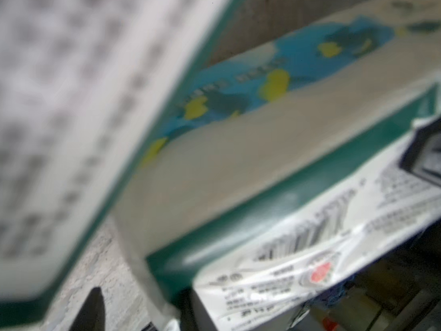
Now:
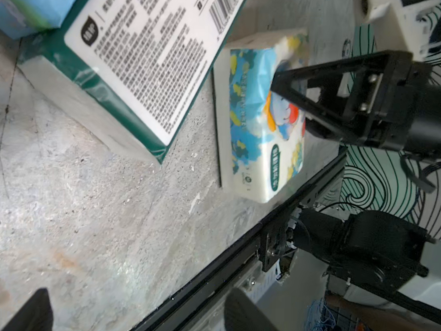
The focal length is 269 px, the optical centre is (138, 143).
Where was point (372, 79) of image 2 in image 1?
moved
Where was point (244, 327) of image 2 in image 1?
on the gripper
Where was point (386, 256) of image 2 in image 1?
out of view
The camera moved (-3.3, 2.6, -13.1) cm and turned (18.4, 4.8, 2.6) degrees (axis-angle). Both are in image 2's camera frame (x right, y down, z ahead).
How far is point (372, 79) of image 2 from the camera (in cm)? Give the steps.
Same point in image 1: it moved, so can't triangulate
Estimated depth ≈ 20.5 cm
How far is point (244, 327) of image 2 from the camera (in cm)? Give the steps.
Same point in image 1: it moves with the camera, so can't triangulate
Estimated depth ≈ 7.8 cm
